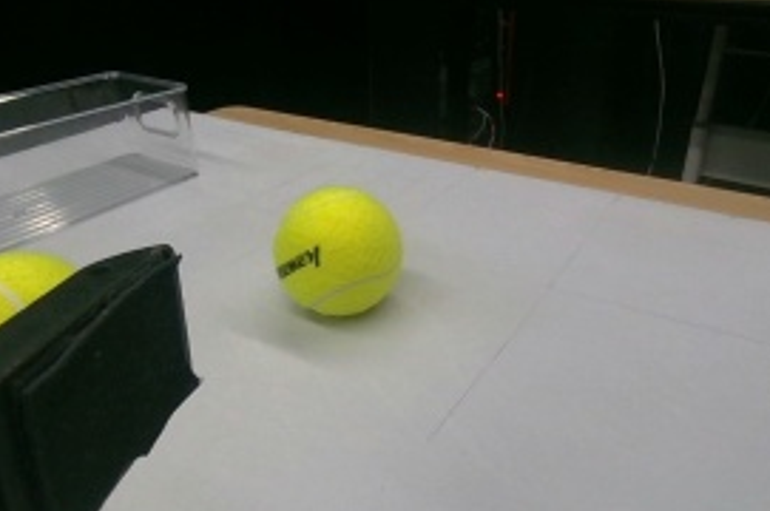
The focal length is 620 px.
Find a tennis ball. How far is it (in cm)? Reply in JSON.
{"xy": [339, 248], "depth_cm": 28.9}
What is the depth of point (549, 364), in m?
0.288
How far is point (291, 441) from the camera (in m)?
0.246
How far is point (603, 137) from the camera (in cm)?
170.3
